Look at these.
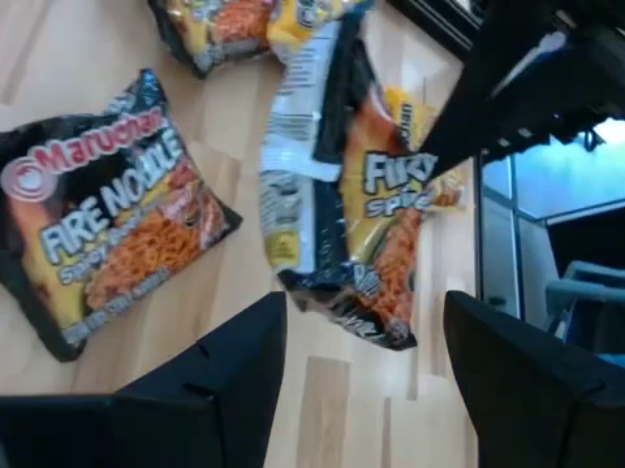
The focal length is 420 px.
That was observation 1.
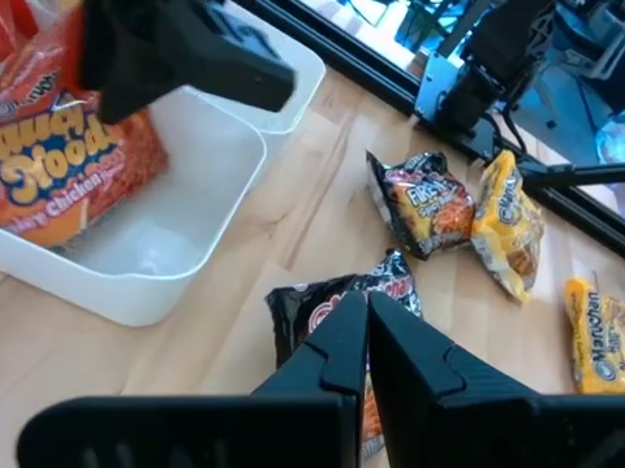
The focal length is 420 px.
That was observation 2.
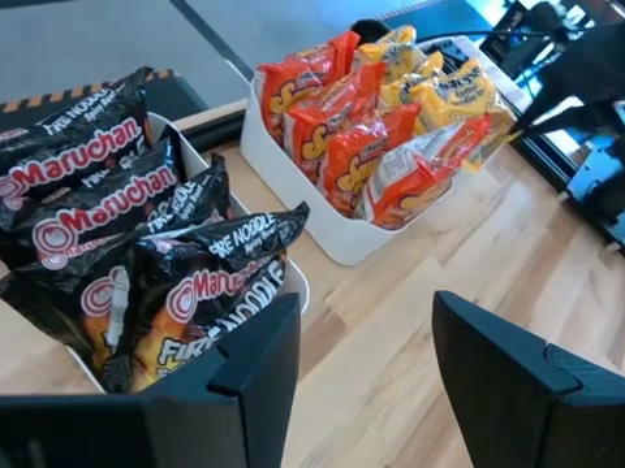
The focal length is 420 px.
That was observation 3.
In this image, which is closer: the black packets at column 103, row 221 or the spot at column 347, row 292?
the black packets at column 103, row 221
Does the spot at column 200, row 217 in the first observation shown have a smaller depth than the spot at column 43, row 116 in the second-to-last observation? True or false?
false
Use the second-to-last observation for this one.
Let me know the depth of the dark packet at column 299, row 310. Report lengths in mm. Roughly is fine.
256 millimetres
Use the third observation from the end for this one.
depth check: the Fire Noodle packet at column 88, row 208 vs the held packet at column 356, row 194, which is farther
the Fire Noodle packet
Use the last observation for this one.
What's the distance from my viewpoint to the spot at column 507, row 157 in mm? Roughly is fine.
675 millimetres
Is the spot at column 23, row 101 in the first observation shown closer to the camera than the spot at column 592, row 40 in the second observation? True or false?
true
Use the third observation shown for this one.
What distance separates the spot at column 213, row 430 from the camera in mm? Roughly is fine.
50 millimetres
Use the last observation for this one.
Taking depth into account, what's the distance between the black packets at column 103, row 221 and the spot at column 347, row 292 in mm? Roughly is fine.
231 millimetres
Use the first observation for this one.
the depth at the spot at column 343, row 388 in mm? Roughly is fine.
364 millimetres
